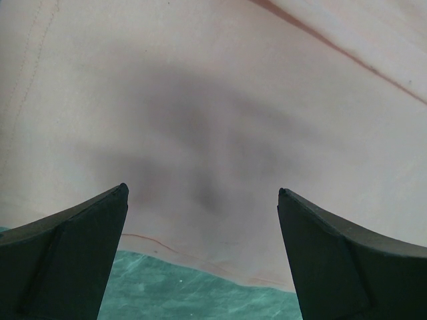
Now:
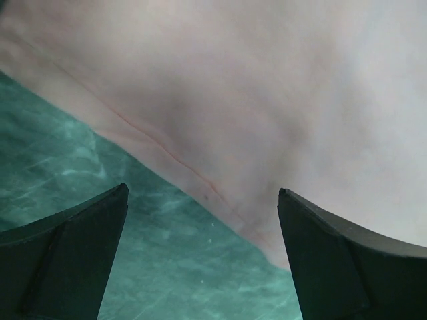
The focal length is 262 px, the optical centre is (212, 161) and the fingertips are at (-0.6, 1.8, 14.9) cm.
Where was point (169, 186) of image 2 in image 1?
[124, 251]
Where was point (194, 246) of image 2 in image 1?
[169, 289]
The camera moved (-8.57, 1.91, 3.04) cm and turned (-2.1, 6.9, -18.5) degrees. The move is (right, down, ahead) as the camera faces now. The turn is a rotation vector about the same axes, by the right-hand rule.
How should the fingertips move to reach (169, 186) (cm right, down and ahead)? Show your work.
Match in image 1: (124, 251)
Lens distortion: small
With the camera's turn undone = (124, 251) rotated by (2.1, -6.9, 18.5) degrees = (65, 206)
Parallax in x = 65 - 169 = -104 px
Pixels from centre = 65 - 212 = -147 px
Depth = (focal length * move right - pixels from centre * move ahead) / parallax = (262 * (-8.57) - (-147) * 3.04) / (-104) = (-2245.34 - (-446.88)) / (-104) = -1798.46 / (-104) = 17.3 cm
Right of the camera = (x - centre x) * depth / focal length = (169 - 212) * 17.3 / 262 = -2.8 cm
Down from the camera = (y - centre y) * depth / focal length = (186 - 161) * 17.3 / 262 = 1.7 cm
From the fingertips = (right, down, depth) - fingertips = (-2.8, 1.7, 17.3) - (-0.6, 1.8, 14.9) = (-2.2, -0.1, 2.4) cm
Between the fingers? no
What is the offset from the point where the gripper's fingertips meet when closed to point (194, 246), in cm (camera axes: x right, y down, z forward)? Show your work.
Match in image 1: (169, 289)
Lens distortion: small
With the camera's turn undone = (169, 289) rotated by (2.1, -6.9, 18.5) degrees = (99, 256)
Parallax in x = 99 - 194 = -95 px
Pixels from centre = 99 - 212 = -113 px
Depth = (focal length * move right - pixels from centre * move ahead) / parallax = (262 * (-8.57) - (-113) * 3.04) / (-95) = (-2245.34 - (-343.52)) / (-95) = -1901.82 / (-95) = 20.0 cm
Right of the camera = (x - centre x) * depth / focal length = (194 - 212) * 20.0 / 262 = -1.4 cm
Down from the camera = (y - centre y) * depth / focal length = (246 - 161) * 20.0 / 262 = 6.5 cm
From the fingertips = (right, down, depth) - fingertips = (-1.4, 6.5, 20.0) - (-0.6, 1.8, 14.9) = (-0.8, 4.7, 5.1) cm
Between the fingers? no
